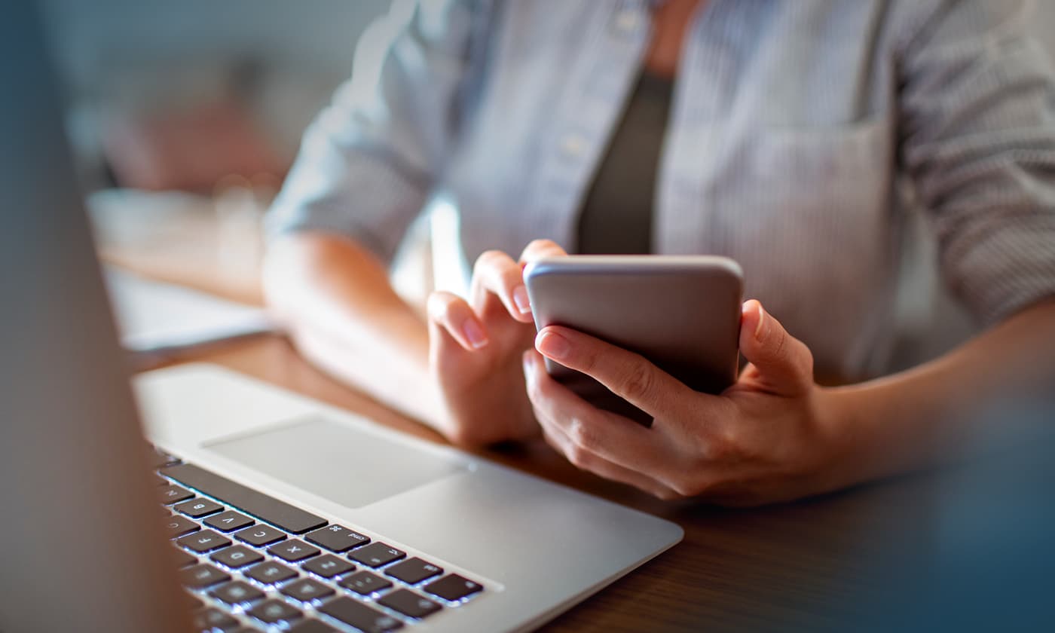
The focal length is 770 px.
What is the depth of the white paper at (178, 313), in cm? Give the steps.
Opposite edges: (106, 285), (271, 329)
True size ≈ 13.8 cm
Size in the image = √((271 - 106)² + (329 - 285)²) = 171 px
Depth = focal length × true size / size in the image = 770 × 13.8 / 171 = 62.1 cm
